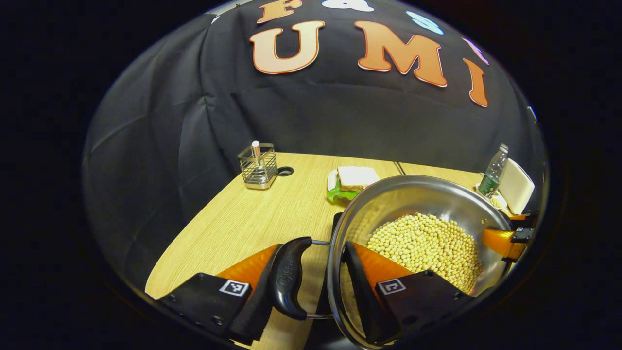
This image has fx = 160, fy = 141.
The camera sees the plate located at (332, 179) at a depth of 41.4 cm.
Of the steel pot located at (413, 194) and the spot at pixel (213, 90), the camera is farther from the spot at pixel (213, 90).
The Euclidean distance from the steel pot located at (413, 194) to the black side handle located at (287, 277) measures 21.3 cm.
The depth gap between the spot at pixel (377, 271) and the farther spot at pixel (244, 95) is 45.6 cm.
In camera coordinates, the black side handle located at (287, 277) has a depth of 8.2 cm.
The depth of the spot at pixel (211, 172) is 60.2 cm.
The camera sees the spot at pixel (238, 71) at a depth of 46.2 cm.
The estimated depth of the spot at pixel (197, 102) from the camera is 47.0 cm.
